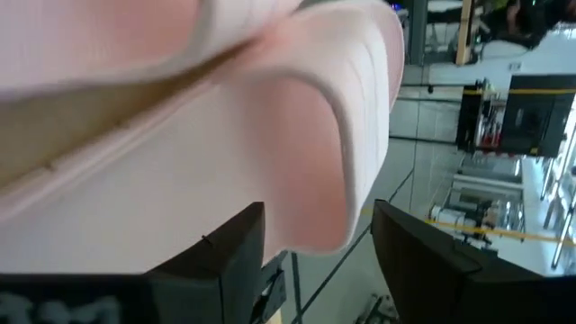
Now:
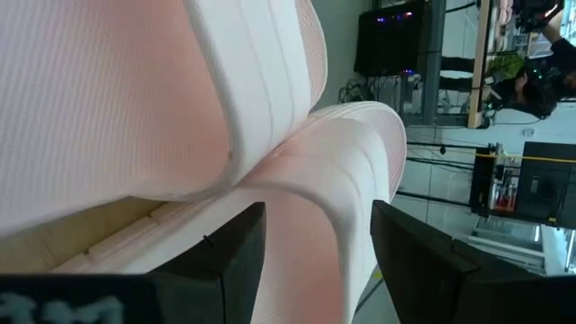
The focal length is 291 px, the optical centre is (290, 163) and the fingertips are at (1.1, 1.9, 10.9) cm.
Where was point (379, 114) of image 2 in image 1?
[378, 10]
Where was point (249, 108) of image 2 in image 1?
out of view
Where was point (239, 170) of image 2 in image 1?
[209, 39]
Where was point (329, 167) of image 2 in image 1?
[328, 52]
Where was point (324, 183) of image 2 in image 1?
[323, 66]
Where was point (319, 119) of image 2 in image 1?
[311, 11]
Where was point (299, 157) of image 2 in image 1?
[291, 43]
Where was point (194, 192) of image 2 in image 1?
[155, 65]
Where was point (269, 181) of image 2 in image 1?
[259, 67]
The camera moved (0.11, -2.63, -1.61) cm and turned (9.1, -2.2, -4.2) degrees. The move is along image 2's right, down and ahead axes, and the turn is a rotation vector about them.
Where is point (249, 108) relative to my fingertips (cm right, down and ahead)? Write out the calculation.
Same point in image 1: out of view, so can't triangulate
Depth ≈ 9.2 cm
Right of the camera = (x - centre x) · depth / focal length = (249 - 290) · 9.2 / 291 = -1.3 cm
Down from the camera = (y - centre y) · depth / focal length = (108 - 163) · 9.2 / 291 = -1.7 cm
Offset = (right, down, depth) - fingertips = (-1.3, -1.7, 9.2) - (1.1, 1.9, 10.9) = (-2.4, -3.6, -1.7) cm
If I closed now, would that point be between the fingertips? no
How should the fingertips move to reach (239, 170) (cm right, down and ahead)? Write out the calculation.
Same point in image 1: (209, 39)
Lens distortion: small
With the camera's turn undone = (209, 39) rotated by (-9.1, 2.2, 4.2) degrees = (232, 87)
Disparity in y = 87 - 170 = -83 px
Pixels from centre = 87 - 163 = -76 px
Depth = (focal length · move down - pixels from centre · move ahead) / disparity = (291 · (-2.63) - (-76) · (-1.61)) / (-83) = (-765.33 - 122.36) / (-83) = -887.69 / (-83) = 10.7 cm
Right of the camera = (x - centre x) · depth / focal length = (239 - 290) · 10.7 / 291 = -1.9 cm
Down from the camera = (y - centre y) · depth / focal length = (170 - 163) · 10.7 / 291 = 0.3 cm
Offset = (right, down, depth) - fingertips = (-1.9, 0.3, 10.7) - (1.1, 1.9, 10.9) = (-3.0, -1.6, -0.2) cm
If I closed now, would that point be between the fingertips? maybe
